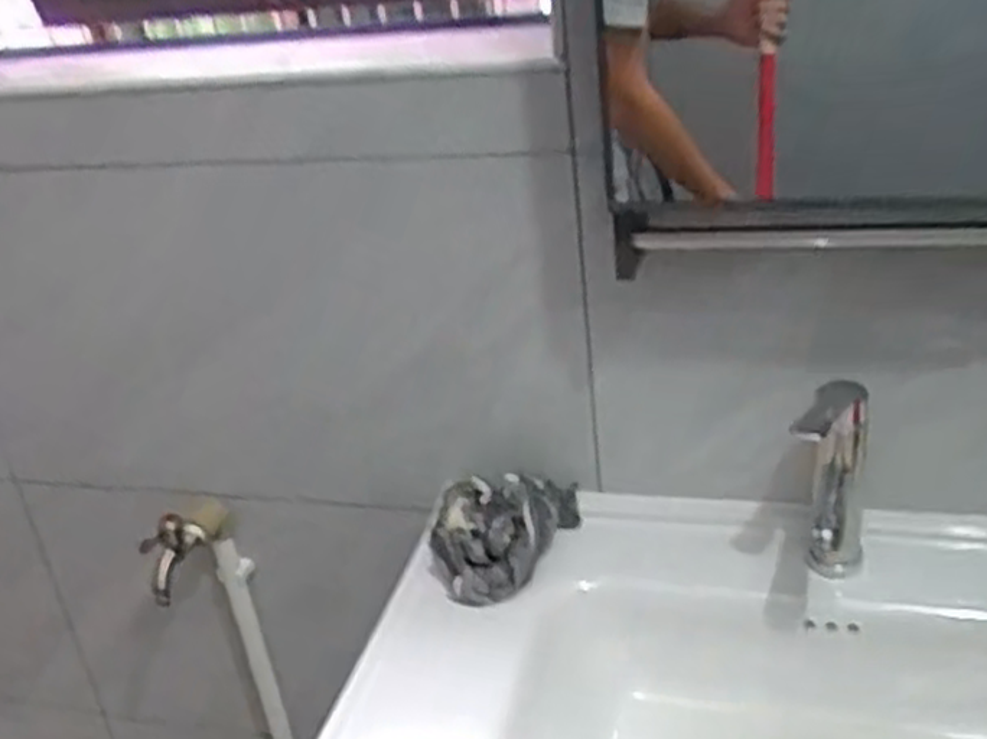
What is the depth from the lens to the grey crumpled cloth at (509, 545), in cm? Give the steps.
Edge pixels: (433, 525), (579, 525)
True size parallel to the image plane ≈ 14.5 cm
Apparent size = 579 − 433 = 146 px
Focal length ≈ 1050 px
Distance = focal length × true size ÷ apparent size = 1050 × 14.5 ÷ 146 = 104.3 cm
